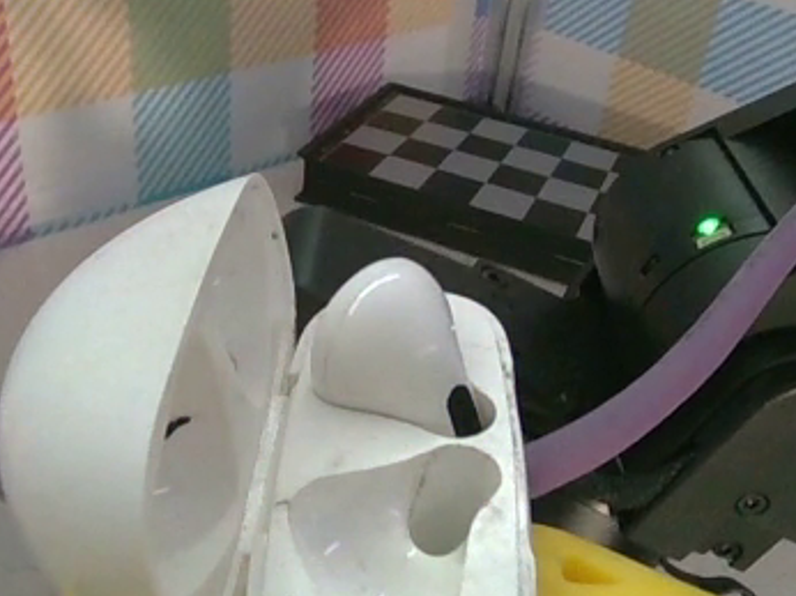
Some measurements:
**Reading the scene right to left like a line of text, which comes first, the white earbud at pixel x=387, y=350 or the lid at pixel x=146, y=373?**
the white earbud

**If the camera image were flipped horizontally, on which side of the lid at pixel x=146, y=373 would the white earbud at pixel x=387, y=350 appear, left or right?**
left

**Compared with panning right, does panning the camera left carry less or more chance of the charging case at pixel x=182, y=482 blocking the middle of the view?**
more

